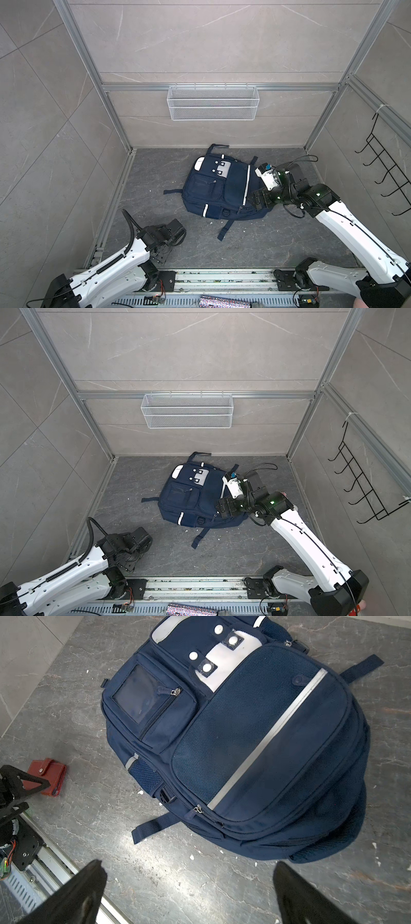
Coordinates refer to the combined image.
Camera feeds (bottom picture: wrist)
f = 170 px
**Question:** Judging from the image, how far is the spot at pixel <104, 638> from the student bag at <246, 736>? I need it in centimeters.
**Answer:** 52.8 centimeters

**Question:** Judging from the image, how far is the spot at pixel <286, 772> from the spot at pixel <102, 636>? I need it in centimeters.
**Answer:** 60.5 centimeters

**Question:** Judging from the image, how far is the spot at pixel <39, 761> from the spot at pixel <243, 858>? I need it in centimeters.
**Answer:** 53.6 centimeters

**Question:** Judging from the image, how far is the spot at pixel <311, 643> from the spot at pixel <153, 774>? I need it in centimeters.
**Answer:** 41.2 centimeters

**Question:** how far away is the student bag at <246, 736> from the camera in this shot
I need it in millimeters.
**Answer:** 235 millimeters

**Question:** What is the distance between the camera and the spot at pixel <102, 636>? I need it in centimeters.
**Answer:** 48.0 centimeters

